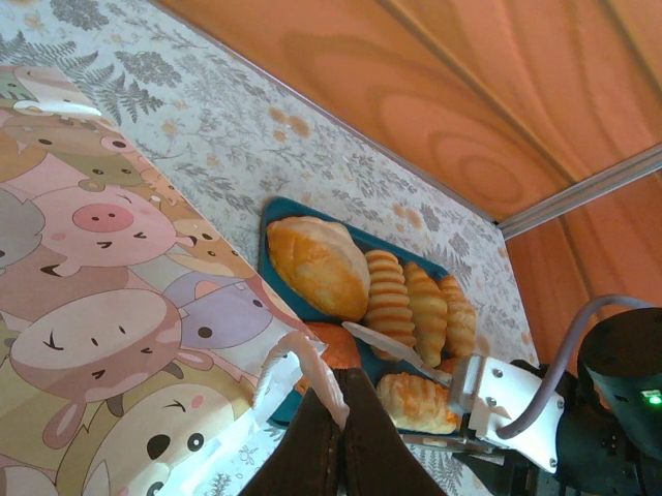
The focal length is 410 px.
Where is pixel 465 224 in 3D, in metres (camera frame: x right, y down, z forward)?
(0.286, -0.048, 0.860)

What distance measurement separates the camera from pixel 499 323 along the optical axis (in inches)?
30.22

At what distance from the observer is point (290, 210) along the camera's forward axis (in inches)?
20.29

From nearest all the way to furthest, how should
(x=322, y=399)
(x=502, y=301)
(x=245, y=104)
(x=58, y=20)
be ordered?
1. (x=322, y=399)
2. (x=58, y=20)
3. (x=245, y=104)
4. (x=502, y=301)

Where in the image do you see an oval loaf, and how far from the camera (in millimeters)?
(318, 266), 434 millimeters

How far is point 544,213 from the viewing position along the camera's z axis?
95.1 cm

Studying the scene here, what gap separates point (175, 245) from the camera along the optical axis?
0.194 m

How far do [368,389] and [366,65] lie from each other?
26.10 inches

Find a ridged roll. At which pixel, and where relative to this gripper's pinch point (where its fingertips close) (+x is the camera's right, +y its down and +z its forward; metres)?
[389,302], offset (0.071, 0.036, 0.411)

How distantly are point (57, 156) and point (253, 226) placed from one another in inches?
10.75

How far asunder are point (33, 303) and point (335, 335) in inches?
12.44

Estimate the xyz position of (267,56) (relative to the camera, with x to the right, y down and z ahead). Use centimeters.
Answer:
(-10.1, -29.9, 63.0)

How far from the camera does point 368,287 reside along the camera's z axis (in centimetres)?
48.2

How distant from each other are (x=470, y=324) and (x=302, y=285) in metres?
0.297

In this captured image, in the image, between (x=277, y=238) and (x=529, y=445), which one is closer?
(x=529, y=445)

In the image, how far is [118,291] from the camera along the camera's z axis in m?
0.160

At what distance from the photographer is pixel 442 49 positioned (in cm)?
63.7

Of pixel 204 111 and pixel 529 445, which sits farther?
pixel 204 111

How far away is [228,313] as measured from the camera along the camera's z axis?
17.6 cm

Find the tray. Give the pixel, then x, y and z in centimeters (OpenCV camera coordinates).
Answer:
(271, 212), at (-7.3, -4.2, 49.2)
